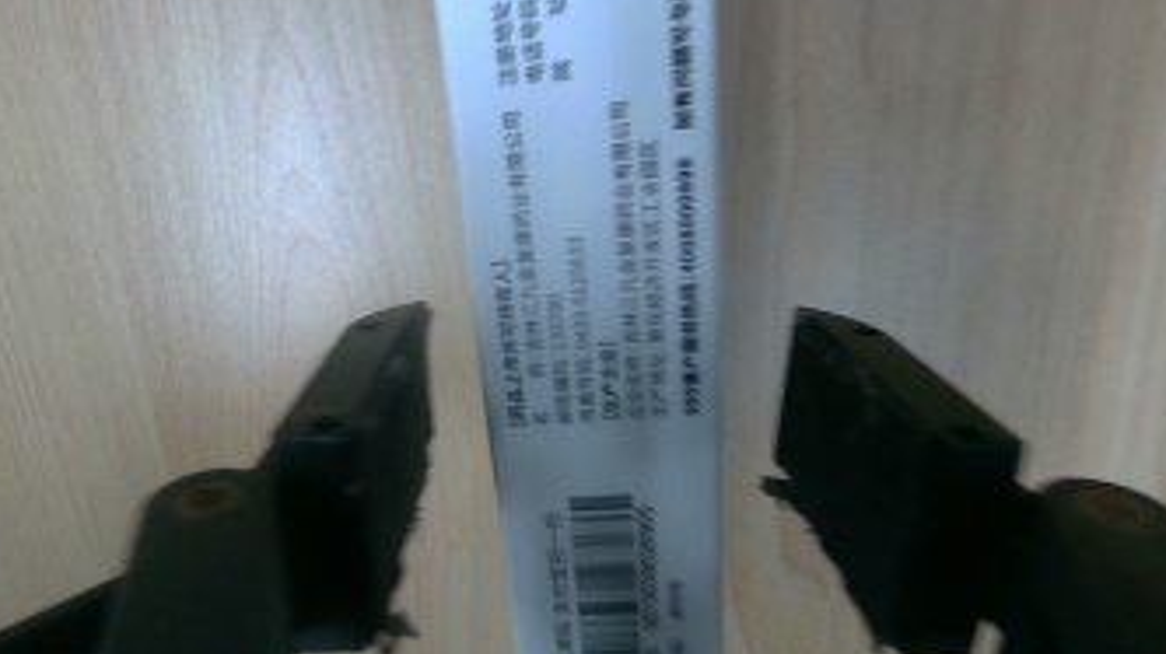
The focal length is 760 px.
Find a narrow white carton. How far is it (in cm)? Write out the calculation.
Location: (586, 316)
Opposite edges: (479, 334), (720, 329)
Size in pixels = sqrt((720 - 479)^2 + (334 - 329)^2) = 241 px
Actual size: about 2.8 cm
Distance = focal length * actual size / size in pixels = 760 * 2.8 / 241 = 8.8 cm
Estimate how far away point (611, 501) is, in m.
0.10
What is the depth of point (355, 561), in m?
0.07
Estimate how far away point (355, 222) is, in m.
0.18
